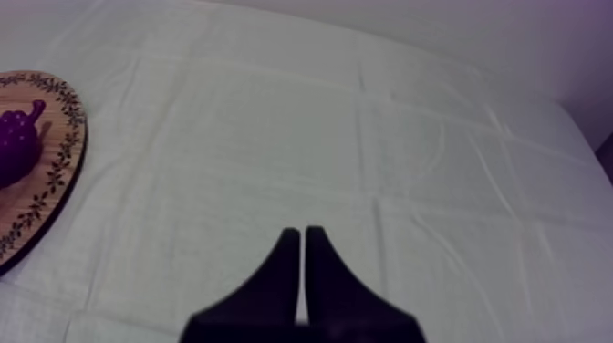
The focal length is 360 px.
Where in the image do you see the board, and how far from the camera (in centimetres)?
column 51, row 173, 27.4 centimetres
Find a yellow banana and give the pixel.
This image doesn't seem to have a yellow banana in it.
